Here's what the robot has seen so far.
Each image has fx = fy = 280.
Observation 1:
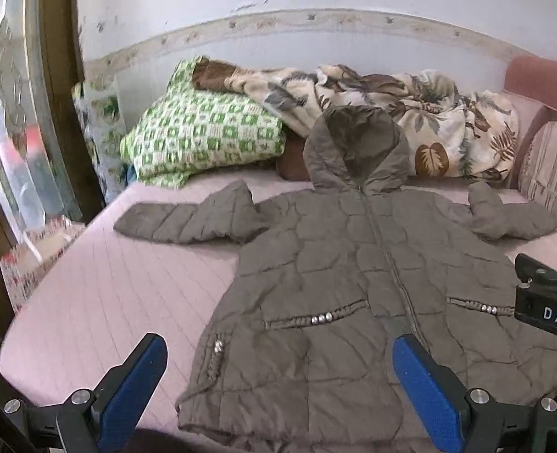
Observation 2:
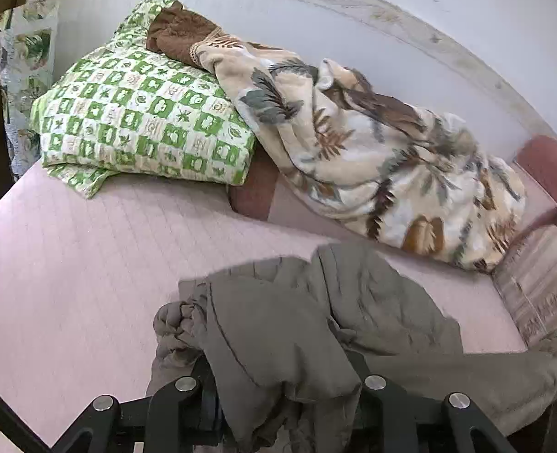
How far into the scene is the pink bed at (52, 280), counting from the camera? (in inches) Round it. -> approximately 13 inches
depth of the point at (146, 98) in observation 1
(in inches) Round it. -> approximately 42 inches
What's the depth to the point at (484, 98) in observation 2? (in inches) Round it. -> approximately 28 inches
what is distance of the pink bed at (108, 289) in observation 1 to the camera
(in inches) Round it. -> approximately 18 inches
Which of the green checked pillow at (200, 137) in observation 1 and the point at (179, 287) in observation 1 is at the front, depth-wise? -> the point at (179, 287) in observation 1
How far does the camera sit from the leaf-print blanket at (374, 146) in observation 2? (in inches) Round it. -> approximately 24 inches
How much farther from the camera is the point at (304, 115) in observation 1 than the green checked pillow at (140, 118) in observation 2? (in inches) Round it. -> 13 inches
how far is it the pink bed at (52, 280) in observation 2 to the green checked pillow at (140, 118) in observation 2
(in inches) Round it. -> approximately 13 inches
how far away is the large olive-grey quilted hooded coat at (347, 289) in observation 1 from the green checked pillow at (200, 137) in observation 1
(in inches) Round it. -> approximately 24 inches
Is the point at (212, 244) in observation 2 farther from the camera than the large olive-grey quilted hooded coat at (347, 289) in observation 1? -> yes
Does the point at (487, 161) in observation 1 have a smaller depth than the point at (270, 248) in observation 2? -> no
